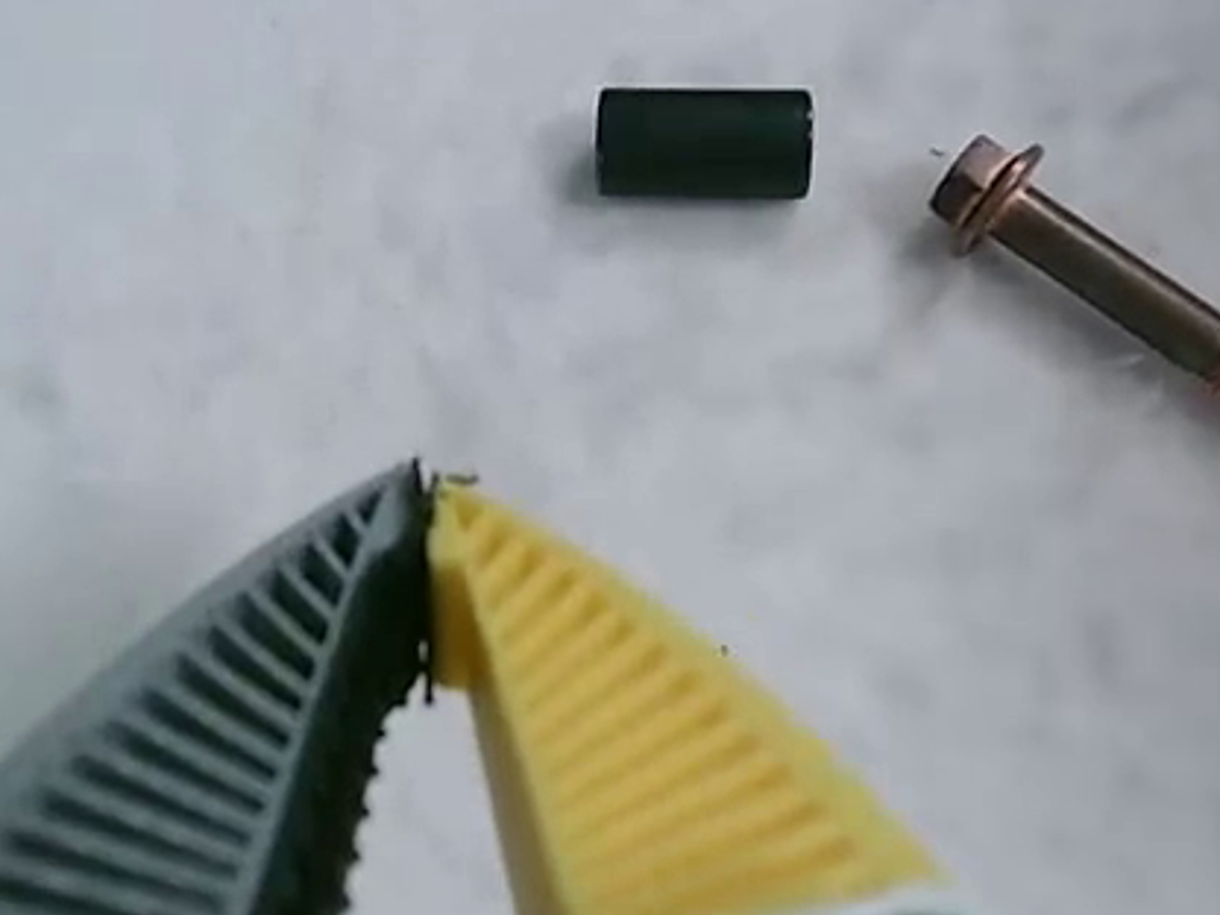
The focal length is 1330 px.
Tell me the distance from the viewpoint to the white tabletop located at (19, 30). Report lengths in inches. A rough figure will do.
9 in or so.
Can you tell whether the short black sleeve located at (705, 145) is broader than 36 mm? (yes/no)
no
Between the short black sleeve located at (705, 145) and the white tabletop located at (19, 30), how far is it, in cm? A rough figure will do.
12 cm or so.
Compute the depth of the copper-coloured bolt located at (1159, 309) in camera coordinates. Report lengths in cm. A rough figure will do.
The camera is 19 cm from the copper-coloured bolt located at (1159, 309).
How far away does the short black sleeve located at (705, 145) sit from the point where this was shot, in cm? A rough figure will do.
The short black sleeve located at (705, 145) sits about 20 cm away.
